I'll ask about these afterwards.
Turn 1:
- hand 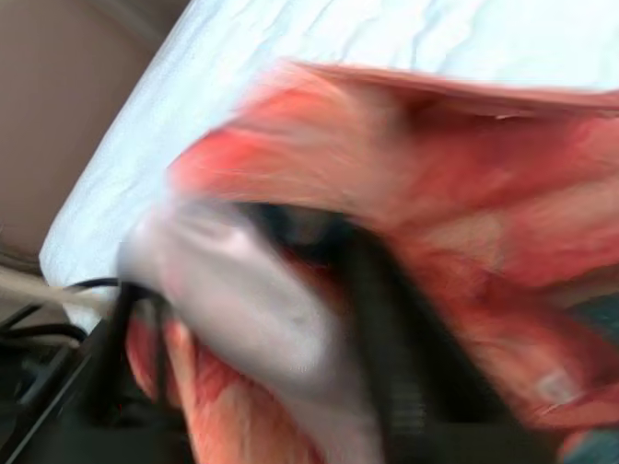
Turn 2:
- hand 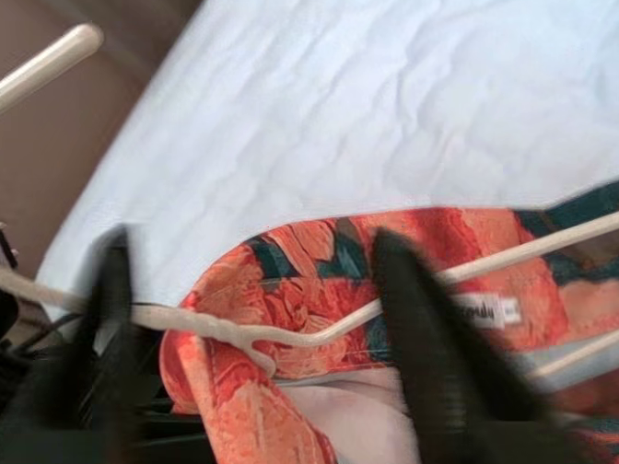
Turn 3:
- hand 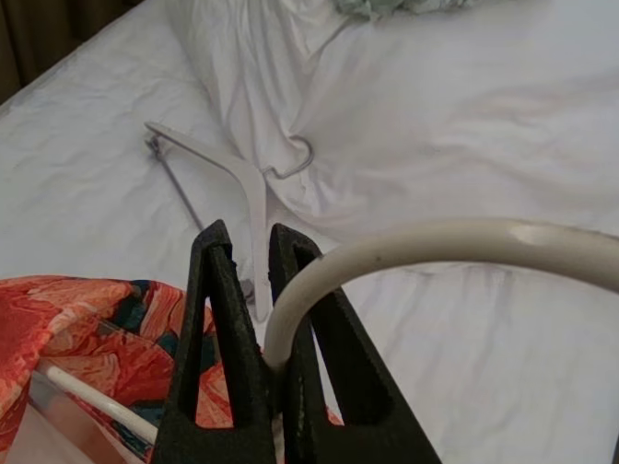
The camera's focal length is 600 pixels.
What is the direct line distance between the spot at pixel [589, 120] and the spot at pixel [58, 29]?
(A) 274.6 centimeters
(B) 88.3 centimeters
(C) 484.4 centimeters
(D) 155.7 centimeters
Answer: (D)
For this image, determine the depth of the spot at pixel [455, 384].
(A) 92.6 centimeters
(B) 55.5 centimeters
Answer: (A)
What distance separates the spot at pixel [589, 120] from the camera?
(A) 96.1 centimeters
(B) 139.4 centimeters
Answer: (A)
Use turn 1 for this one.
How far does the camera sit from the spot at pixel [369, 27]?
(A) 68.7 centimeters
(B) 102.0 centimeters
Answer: (A)
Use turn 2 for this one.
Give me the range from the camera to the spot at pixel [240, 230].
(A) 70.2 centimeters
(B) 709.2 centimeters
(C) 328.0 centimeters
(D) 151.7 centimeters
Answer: (A)
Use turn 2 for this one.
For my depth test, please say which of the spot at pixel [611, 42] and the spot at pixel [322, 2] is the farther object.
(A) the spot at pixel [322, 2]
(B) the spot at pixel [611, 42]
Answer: (A)
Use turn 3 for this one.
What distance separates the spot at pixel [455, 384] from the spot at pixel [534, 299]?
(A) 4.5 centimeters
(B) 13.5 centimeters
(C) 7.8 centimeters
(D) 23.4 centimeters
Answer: (D)
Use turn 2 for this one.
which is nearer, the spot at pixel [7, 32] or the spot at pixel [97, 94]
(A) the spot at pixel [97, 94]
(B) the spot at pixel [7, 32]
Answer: (B)
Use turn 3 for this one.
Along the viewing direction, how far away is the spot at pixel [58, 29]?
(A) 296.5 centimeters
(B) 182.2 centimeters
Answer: (B)
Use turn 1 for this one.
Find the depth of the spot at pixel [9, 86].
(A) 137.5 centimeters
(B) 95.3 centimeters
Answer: (A)
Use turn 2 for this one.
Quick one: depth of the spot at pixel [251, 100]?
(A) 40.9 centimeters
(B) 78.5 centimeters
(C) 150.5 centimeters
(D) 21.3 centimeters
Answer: (B)
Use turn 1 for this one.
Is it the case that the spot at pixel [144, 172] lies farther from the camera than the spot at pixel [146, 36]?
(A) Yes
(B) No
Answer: (B)
